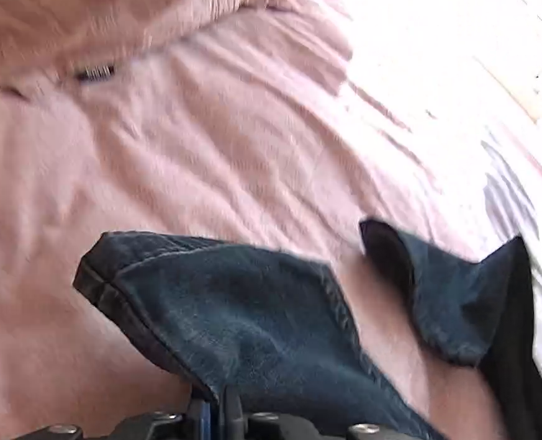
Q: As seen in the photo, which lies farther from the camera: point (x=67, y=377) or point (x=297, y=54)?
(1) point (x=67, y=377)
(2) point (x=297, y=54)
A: 2
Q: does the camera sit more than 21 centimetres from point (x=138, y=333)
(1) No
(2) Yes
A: 1
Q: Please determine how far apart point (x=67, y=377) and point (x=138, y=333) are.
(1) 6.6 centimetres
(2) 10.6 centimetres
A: 1
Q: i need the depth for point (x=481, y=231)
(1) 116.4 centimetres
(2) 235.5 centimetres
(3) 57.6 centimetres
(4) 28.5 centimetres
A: 3
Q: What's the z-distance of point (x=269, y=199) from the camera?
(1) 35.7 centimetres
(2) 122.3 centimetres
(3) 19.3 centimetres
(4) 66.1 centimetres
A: 1
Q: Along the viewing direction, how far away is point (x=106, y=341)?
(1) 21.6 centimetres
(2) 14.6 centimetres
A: 1
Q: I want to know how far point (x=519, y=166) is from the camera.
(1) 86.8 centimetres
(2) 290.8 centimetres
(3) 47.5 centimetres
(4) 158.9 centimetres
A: 1
